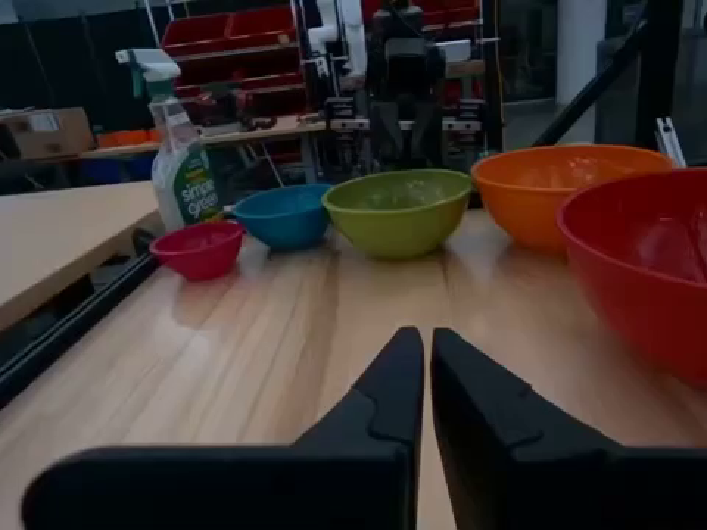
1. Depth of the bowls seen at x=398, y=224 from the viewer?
Maybe 55.0 centimetres.
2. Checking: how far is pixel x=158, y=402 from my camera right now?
Roughly 40.7 centimetres from the viewpoint.
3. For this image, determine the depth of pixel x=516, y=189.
Pixel x=516, y=189 sits about 48.0 centimetres away.
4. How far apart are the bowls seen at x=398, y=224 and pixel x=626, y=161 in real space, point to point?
They're about 29.1 centimetres apart.
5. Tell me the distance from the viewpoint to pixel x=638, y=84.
It's 65.4 centimetres away.
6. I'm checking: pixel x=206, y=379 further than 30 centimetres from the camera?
yes
